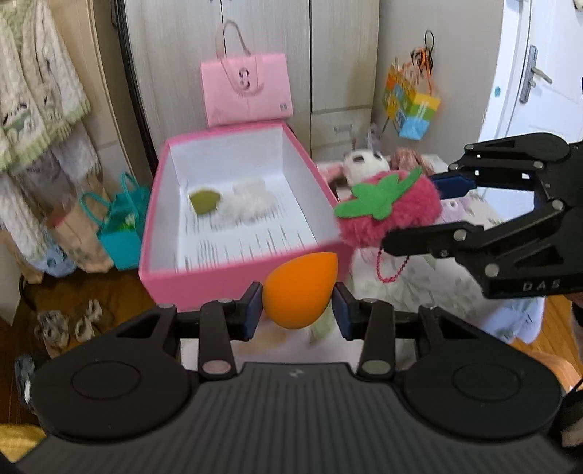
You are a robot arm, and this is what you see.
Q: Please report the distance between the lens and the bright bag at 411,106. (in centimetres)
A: About 81.2 cm
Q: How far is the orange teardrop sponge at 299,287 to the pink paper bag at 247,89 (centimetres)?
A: About 90.2 cm
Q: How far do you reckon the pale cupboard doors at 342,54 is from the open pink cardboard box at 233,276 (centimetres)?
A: About 113.1 cm
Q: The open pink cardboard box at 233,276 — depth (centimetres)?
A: About 22.9 cm
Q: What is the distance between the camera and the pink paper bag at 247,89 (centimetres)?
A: About 86.3 cm
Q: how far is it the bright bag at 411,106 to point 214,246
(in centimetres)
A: About 80.9 cm
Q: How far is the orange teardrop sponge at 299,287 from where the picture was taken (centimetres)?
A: About 14.0 cm
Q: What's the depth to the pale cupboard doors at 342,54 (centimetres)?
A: About 100.1 cm
